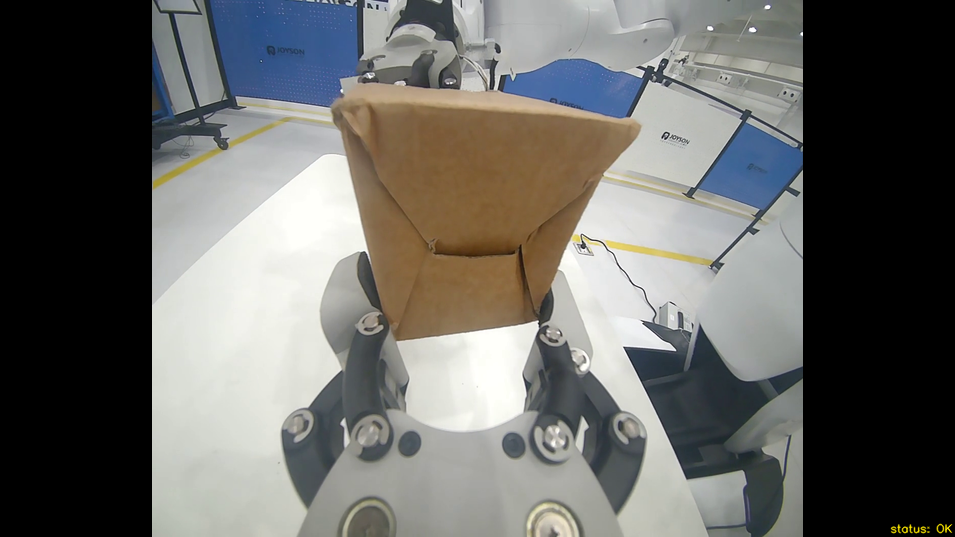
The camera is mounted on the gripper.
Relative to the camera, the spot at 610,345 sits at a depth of 0.4 m.
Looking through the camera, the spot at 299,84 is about 2.4 m away.
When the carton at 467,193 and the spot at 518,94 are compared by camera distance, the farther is the spot at 518,94.
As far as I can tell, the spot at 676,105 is 2.5 m from the camera.
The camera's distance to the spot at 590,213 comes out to 2.2 m.
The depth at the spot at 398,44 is 0.2 m.
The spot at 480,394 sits 0.3 m from the camera.
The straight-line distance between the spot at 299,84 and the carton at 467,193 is 3.5 m.
